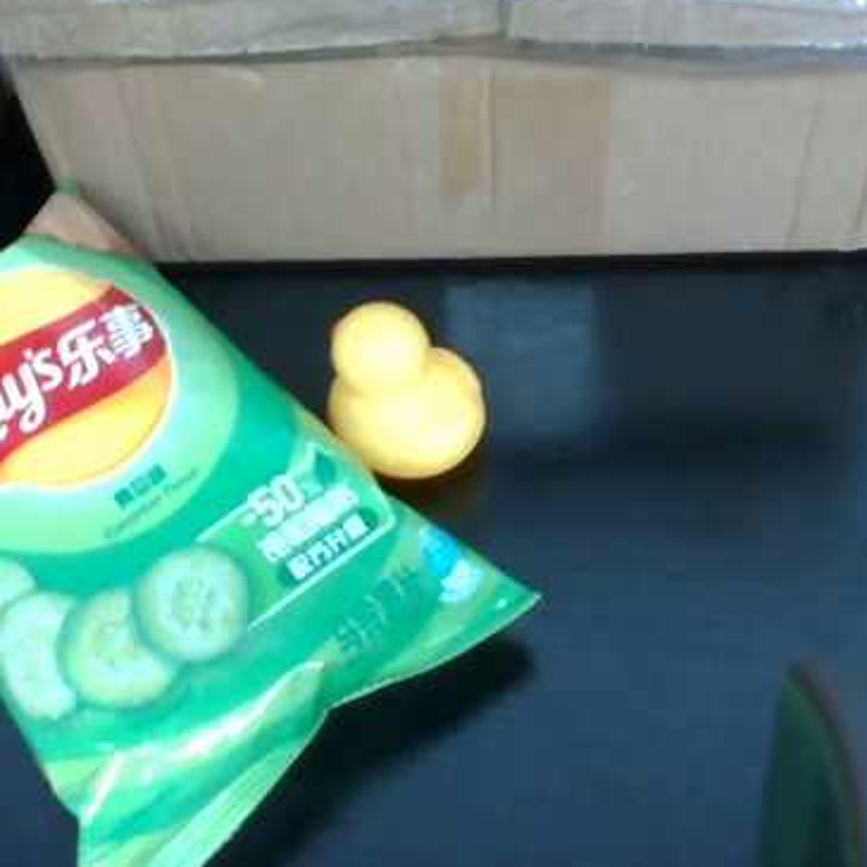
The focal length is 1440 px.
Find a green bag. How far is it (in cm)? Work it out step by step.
Position in the image: (175, 575)
Opposite edges: (49, 239), (304, 746)
Size in the image = sqrt((304 - 49)**2 + (746 - 239)**2) = 568 px
Actual size ~ 15.6 cm
Distance = focal length * actual size / size in the image = 1440 * 15.6 / 568 = 39.5 cm
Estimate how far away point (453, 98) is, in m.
0.429
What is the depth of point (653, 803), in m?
0.374
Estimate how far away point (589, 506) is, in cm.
42.8
